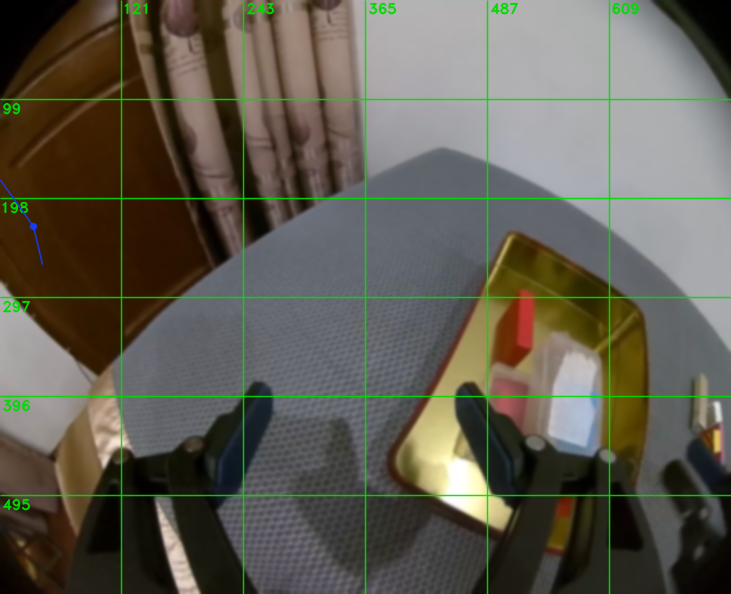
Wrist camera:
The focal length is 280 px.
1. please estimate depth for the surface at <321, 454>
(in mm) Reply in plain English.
From the lens, the surface at <321, 454> is about 179 mm away.
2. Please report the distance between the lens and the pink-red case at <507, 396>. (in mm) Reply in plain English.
Relative to the camera, the pink-red case at <507, 396> sits at a depth of 178 mm.
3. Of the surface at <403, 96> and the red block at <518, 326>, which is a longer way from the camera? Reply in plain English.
Comparing the surface at <403, 96> with the red block at <518, 326>, the object at greater depth is the surface at <403, 96>.
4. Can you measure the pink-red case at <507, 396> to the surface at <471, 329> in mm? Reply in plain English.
From the pink-red case at <507, 396> to the surface at <471, 329> it is 71 mm.
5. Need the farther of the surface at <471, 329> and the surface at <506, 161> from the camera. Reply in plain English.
Of the surface at <471, 329> and the surface at <506, 161>, the one farther from the camera is the surface at <506, 161>.
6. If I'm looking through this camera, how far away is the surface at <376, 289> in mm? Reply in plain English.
The camera's distance to the surface at <376, 289> comes out to 265 mm.
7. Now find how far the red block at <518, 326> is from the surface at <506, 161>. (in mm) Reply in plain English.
The surface at <506, 161> and the red block at <518, 326> sit about 393 mm from each other.
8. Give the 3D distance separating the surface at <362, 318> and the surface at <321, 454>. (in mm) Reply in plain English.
The distance of the surface at <362, 318> from the surface at <321, 454> is about 120 mm.
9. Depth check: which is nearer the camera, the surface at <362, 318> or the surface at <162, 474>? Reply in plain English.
When the surface at <362, 318> and the surface at <162, 474> are compared by distance to the camera, the closer is the surface at <162, 474>.
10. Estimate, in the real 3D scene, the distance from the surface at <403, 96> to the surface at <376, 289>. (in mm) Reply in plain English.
The straight-line distance between the surface at <403, 96> and the surface at <376, 289> is 484 mm.
